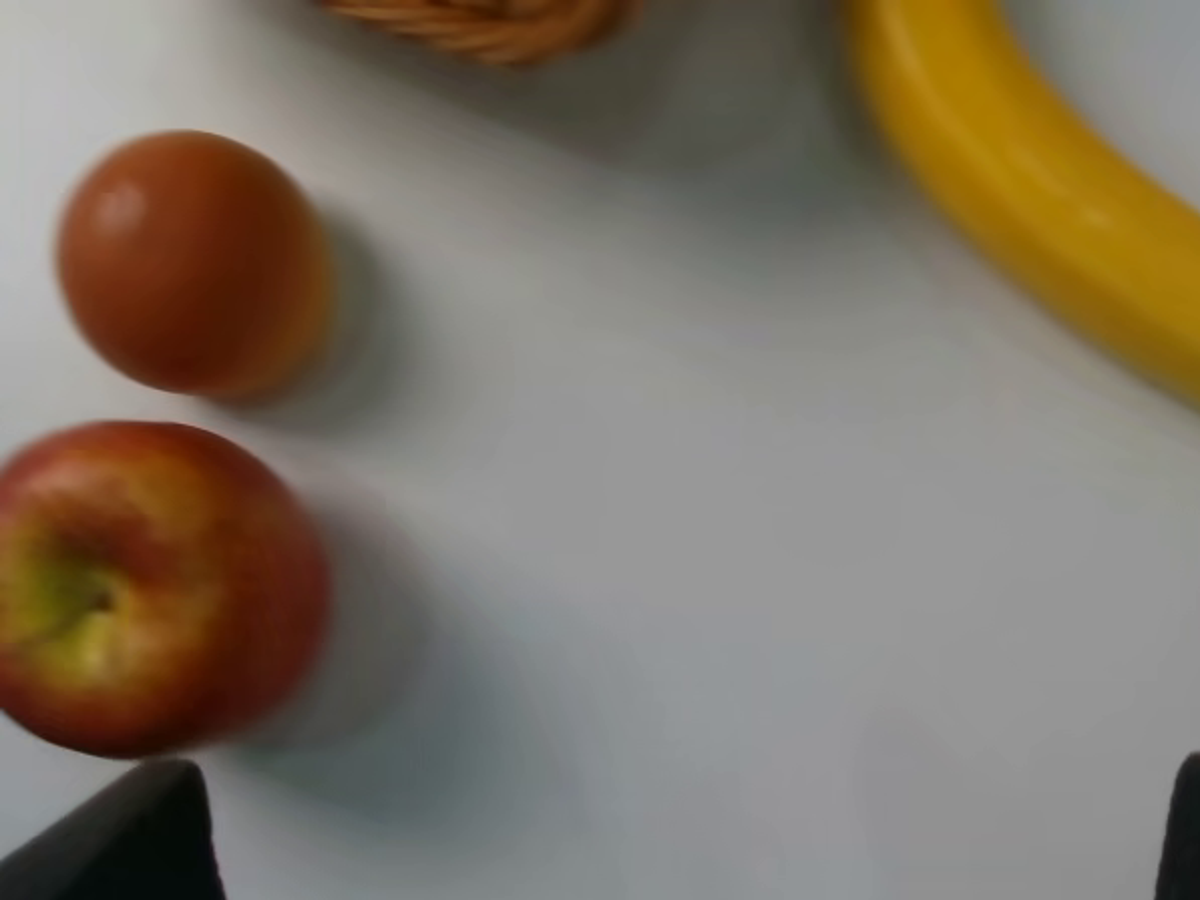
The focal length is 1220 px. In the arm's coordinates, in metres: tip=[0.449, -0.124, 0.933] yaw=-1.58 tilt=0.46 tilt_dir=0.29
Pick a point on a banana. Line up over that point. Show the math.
Banana: at (1086, 201)
Going straight down, the gripper lands at: (742, 631)
Gap right in the picture ≈ 0.082 m
Gap up in the picture ≈ 0.106 m
Picture right, in the arm's axes = (cos(yaw), sin(yaw)) = (cos(-1.58), sin(-1.58)) = (-0.009, -1.000)
Picture up, in the arm's axes = (-sin(yaw), cos(yaw)) = (1.000, -0.009)
Move = gap right × picture right + gap up × picture up = 0.082 × (-0.009, -1.000) + 0.106 × (1.000, -0.009) = (0.105, -0.083) m
Target = tip + move = (0.449, -0.124) + (0.105, -0.083) = (0.554, -0.207) m
Distance to move = √(0.105² + (-0.083)²) = 0.134 m
Lined up before moving (within 0.02 m)? 0.134 ≥ 0.02, so no
